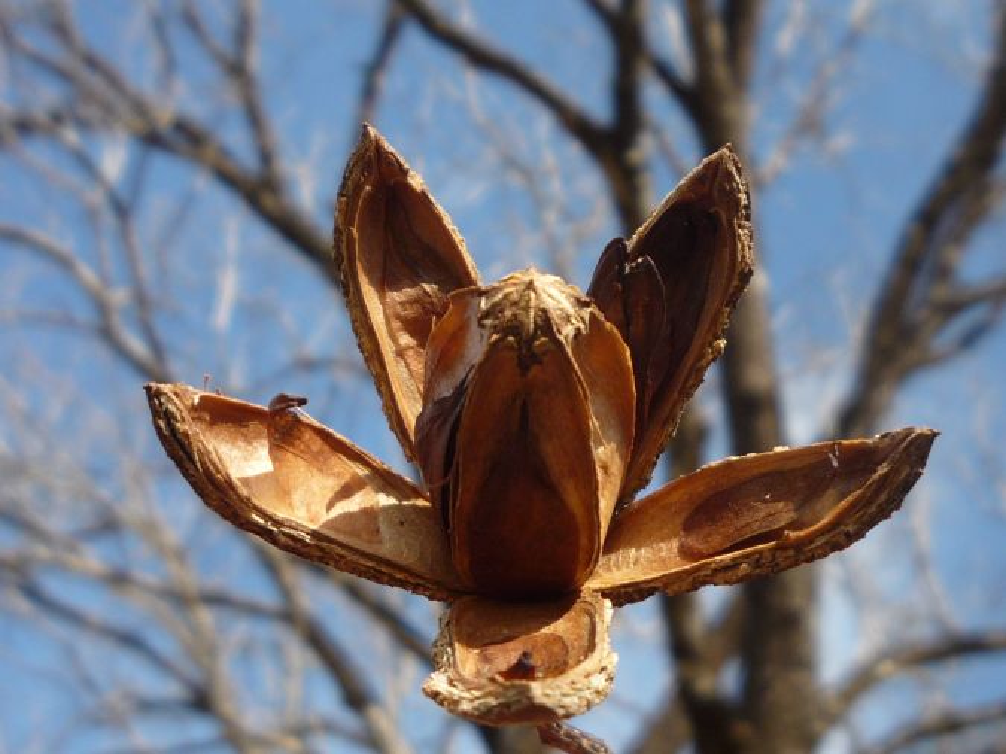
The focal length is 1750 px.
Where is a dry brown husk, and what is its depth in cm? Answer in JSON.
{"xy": [534, 443], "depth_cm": 9.0}
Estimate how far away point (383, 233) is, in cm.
10.2
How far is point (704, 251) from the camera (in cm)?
10.0
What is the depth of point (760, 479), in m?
0.096
